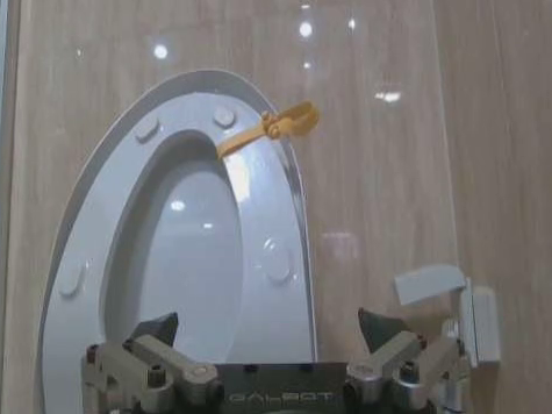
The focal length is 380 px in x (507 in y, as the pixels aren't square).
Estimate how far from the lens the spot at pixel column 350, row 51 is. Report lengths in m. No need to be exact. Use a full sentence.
The spot at pixel column 350, row 51 appears at a camera distance of 0.84 m.

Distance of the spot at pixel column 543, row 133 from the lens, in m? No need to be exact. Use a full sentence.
Relative to the camera, the spot at pixel column 543, row 133 sits at a depth of 0.44 m.

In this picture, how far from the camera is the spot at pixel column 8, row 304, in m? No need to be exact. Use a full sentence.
By my estimate, the spot at pixel column 8, row 304 is 0.85 m from the camera.

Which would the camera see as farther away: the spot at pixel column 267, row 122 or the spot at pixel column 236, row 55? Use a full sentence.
In terms of distance to the camera, between the spot at pixel column 267, row 122 and the spot at pixel column 236, row 55 the larger belongs to the spot at pixel column 236, row 55.

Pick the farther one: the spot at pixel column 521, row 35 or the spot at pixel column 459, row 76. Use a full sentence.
Of the spot at pixel column 521, row 35 and the spot at pixel column 459, row 76, the one sitting further away is the spot at pixel column 459, row 76.

